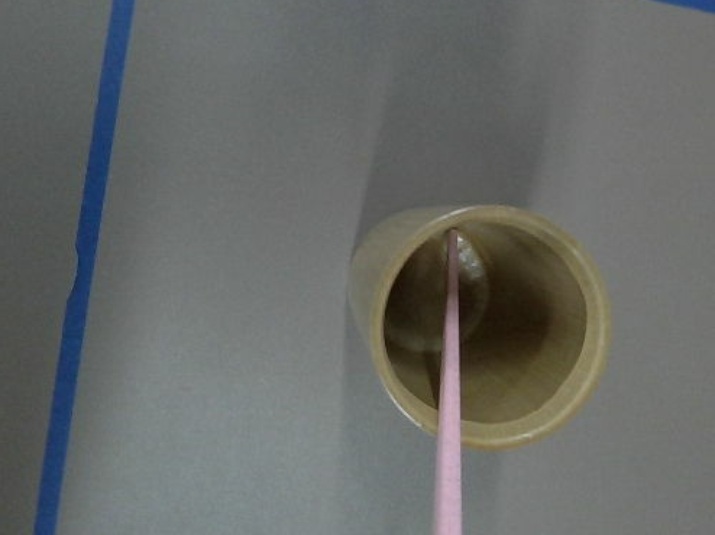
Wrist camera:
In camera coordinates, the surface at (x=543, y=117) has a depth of 346mm.
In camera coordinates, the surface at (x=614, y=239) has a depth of 354mm.
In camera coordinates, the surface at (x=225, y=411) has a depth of 345mm.
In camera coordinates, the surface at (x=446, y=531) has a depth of 165mm.
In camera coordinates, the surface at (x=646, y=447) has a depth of 365mm.
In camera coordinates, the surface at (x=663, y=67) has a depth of 348mm.
